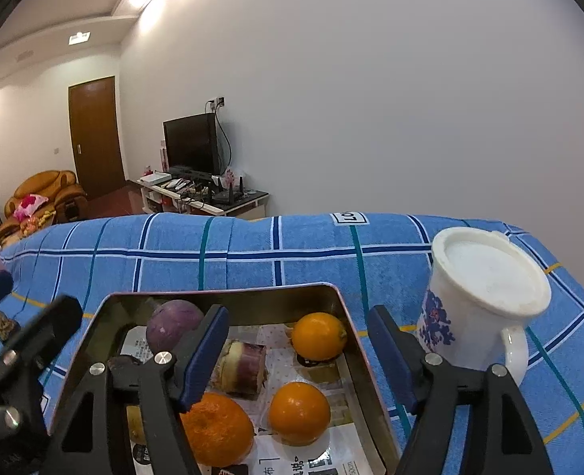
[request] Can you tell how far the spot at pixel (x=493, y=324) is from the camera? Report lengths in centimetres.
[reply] 9.5
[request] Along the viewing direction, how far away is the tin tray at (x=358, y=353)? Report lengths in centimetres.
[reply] 13.5
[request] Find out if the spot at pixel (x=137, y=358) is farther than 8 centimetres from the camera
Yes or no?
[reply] Yes
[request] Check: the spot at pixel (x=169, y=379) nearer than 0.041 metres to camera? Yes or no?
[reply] No
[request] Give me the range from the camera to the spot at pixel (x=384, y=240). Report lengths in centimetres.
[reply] 23.5
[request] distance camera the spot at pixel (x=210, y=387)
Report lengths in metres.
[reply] 0.148
